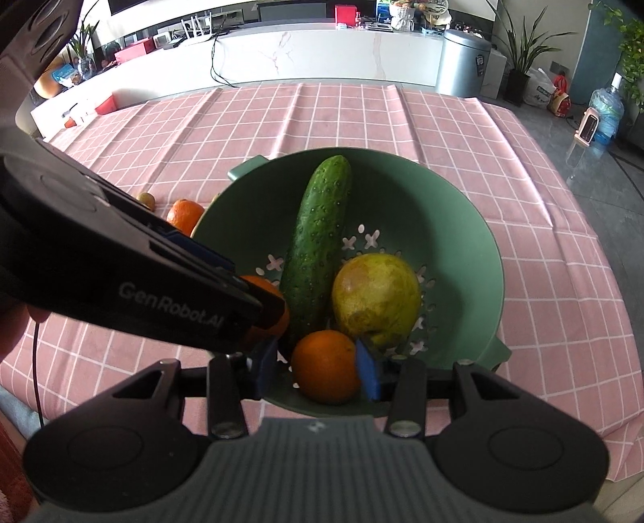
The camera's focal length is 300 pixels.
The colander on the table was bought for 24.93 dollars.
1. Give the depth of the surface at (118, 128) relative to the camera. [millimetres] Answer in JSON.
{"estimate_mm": 469}
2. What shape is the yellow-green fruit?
It is plump and roughly rounded, like a pear.
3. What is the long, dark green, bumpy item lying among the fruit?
A cucumber
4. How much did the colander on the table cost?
The colander cost 24.93 dollars.
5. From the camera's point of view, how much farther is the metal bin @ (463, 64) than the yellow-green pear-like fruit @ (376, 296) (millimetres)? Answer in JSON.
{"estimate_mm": 900}
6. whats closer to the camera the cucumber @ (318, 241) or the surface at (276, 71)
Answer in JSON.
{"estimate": "cucumber @ (318, 241)"}
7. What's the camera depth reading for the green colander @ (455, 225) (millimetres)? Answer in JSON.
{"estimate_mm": 207}
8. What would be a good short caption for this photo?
Gripper reaching over a bowl of produce
